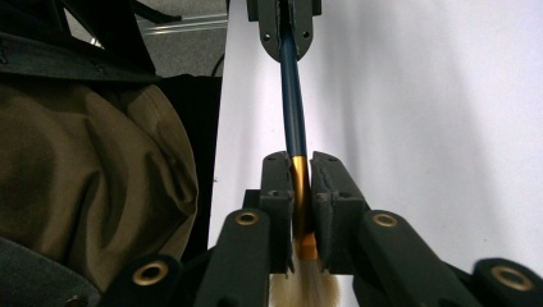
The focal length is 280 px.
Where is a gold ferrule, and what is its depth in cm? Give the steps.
Location: (302, 227)
Opposite edges: (295, 156), (307, 260)
Apparent size = √((307 − 295)² + (260 − 156)²) = 105 px
Physical size ≈ 3.3 cm
Depth = focal length × physical size / apparent size = 280 × 3.3 / 105 = 8.8 cm
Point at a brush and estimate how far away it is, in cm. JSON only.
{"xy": [304, 288], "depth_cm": 8.4}
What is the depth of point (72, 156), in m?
0.267
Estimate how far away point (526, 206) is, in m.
0.177
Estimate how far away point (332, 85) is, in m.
0.235
